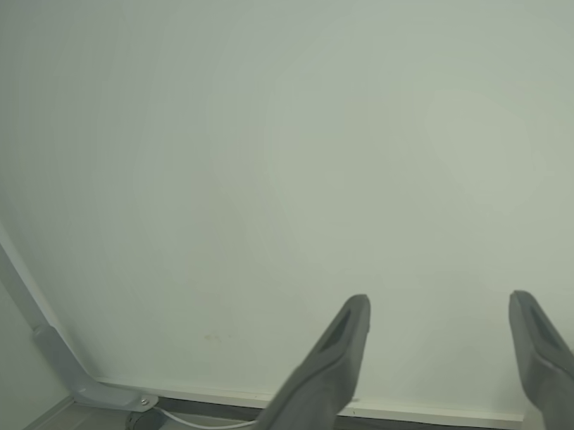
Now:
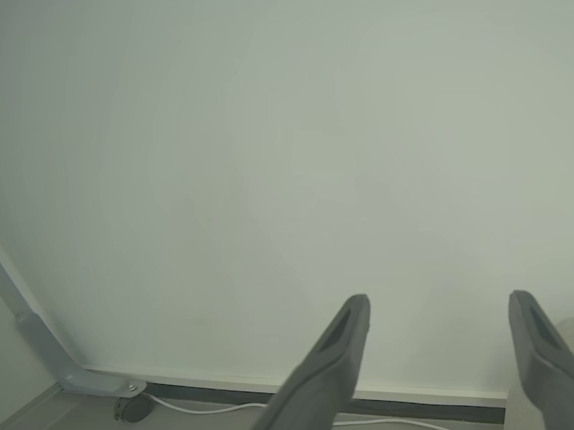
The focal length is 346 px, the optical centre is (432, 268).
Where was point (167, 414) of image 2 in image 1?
[178, 429]
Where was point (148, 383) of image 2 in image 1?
[160, 398]
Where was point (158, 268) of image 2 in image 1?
[175, 285]
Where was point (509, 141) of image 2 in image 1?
[524, 168]
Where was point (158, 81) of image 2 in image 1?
[182, 106]
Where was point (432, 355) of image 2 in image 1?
[444, 375]
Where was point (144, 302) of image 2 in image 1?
[158, 318]
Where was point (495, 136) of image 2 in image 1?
[510, 162]
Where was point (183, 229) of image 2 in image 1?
[201, 248]
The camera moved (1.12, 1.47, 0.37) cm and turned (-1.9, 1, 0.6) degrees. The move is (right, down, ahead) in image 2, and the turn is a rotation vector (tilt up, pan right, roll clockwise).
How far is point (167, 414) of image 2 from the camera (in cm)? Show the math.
In image 1: (178, 429)
Lens distortion: small
Corrected for the turn = (178, 429) rotated by (1.9, -1, -0.6) degrees = (174, 420)
Parallax in x = 174 - 167 = 7 px, too small to triangulate
Estimated depth: about 73.2 cm
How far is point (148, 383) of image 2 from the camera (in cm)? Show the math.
In image 1: (160, 398)
Lens distortion: small
Corrected for the turn = (160, 398) rotated by (1.9, -1, -0.6) degrees = (155, 390)
Parallax in x = 155 - 148 = 7 px, too small to triangulate
Estimated depth: about 75.5 cm
